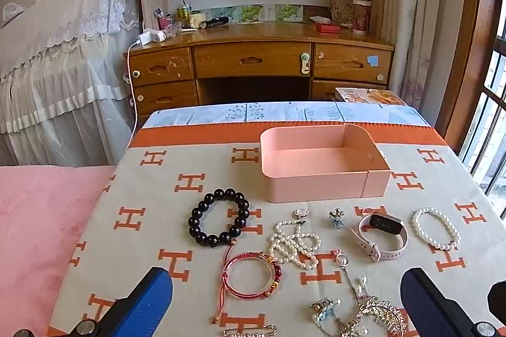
> How wide is the pink box, so I know how far to open the claw in inches? Tell me briefly.
My estimate is 7.6 inches.
> Of the pink box and the watch, which lies nearer to the camera? Tell me briefly.
Closer: the watch
